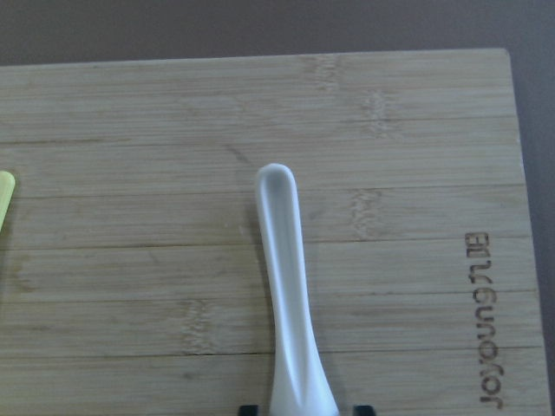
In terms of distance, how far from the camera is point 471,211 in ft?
0.56

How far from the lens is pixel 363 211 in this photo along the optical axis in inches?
6.78

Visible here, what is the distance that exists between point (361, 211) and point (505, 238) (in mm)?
61

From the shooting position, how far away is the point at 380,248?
17.0 cm

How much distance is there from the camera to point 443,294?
6.56 inches

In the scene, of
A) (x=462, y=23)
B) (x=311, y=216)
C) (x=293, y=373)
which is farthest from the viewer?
(x=462, y=23)

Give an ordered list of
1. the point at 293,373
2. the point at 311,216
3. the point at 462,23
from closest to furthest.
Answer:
the point at 293,373
the point at 311,216
the point at 462,23

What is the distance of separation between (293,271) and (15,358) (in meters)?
0.12

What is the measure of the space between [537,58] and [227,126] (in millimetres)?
153

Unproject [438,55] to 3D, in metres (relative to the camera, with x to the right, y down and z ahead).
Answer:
(0.073, -0.070, 0.182)

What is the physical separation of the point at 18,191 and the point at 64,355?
73 mm

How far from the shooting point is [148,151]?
17.8cm

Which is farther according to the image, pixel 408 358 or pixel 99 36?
pixel 99 36

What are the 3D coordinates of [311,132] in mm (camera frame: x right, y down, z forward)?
(15, -34, 178)

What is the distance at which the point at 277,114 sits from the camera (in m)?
0.18

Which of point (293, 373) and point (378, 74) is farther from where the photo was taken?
point (378, 74)

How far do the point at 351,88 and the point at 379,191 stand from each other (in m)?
0.05

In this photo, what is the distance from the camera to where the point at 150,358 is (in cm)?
16.5

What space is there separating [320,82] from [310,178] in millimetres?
45

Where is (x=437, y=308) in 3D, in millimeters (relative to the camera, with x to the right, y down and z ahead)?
(66, 41, 166)

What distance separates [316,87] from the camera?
0.18 m

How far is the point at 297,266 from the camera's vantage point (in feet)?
0.54
